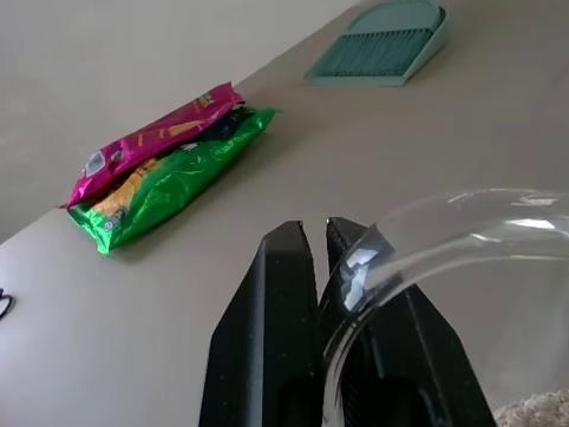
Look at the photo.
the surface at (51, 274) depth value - 39 centimetres.
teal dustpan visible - Yes.
